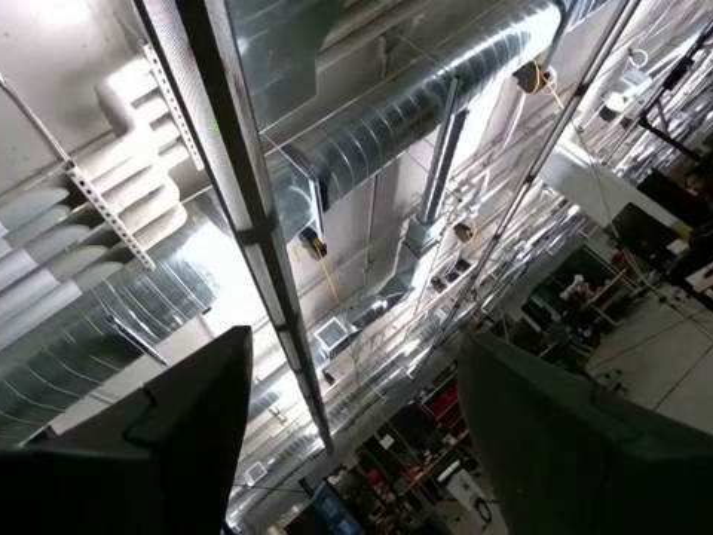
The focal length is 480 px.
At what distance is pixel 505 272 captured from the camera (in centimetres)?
621.9

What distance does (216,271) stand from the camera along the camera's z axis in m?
2.71

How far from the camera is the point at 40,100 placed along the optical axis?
1806 mm

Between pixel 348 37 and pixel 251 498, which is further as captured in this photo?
pixel 251 498

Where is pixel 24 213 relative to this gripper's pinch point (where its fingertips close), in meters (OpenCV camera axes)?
(-1.144, -0.205, 1.446)

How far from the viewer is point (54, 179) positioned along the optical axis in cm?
158.1

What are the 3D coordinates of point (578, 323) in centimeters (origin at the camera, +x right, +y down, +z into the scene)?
(260.7, 65.7, 596.1)

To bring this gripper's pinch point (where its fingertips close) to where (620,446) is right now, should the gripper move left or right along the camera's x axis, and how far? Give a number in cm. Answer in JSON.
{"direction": "right", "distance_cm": 3.1}

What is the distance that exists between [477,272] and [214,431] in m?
6.17

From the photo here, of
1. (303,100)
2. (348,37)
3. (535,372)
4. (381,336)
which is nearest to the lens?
(535,372)

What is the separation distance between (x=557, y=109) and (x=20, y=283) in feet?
15.77

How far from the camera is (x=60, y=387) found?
91.38 inches

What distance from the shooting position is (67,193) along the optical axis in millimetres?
1614

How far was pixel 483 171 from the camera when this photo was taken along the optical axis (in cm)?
507.5

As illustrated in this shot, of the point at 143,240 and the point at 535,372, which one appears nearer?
the point at 535,372

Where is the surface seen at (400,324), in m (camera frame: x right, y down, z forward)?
(0.520, 0.699, 6.010)

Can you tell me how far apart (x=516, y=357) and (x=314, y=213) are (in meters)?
2.88

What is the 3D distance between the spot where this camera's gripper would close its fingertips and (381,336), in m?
5.88

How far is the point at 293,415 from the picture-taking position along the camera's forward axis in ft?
18.06

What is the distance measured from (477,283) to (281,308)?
12.981 ft

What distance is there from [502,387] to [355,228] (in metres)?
4.30

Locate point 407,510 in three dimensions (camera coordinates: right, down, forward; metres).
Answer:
(0.564, 2.737, 5.515)

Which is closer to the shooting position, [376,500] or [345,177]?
[345,177]

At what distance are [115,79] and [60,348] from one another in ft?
4.35

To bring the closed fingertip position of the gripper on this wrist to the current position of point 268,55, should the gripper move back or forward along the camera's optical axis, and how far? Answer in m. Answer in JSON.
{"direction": "forward", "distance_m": 1.548}

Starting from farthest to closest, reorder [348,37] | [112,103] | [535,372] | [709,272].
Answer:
[709,272], [348,37], [112,103], [535,372]

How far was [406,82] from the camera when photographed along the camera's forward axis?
2934mm
